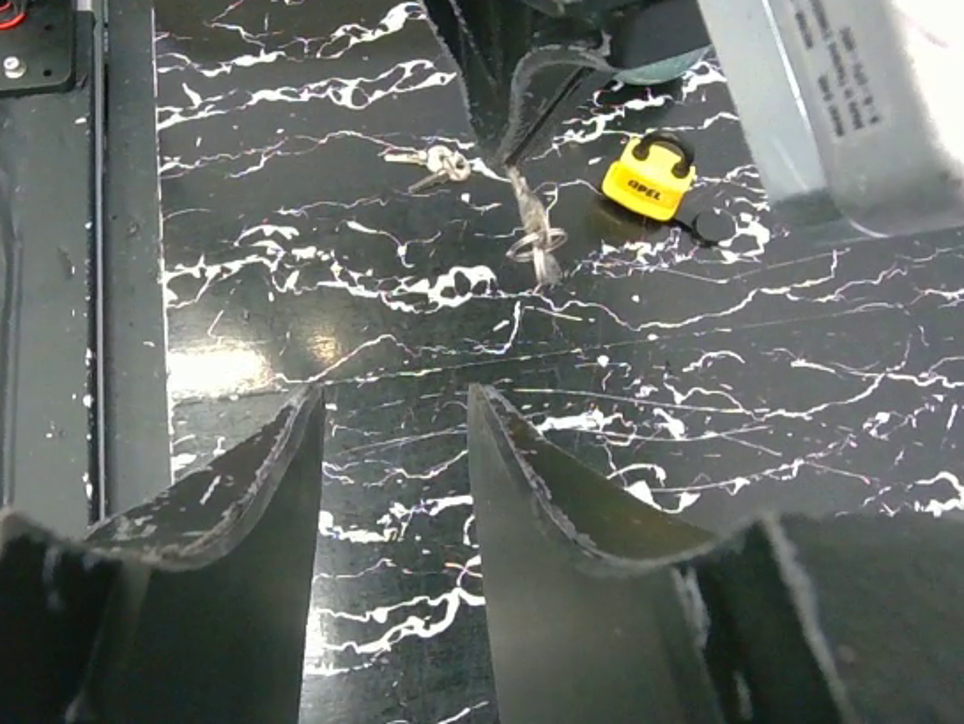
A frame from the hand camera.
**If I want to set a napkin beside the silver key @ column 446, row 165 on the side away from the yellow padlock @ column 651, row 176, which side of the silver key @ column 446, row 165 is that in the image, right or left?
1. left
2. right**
1

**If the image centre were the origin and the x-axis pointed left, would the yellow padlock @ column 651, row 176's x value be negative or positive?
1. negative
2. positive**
1

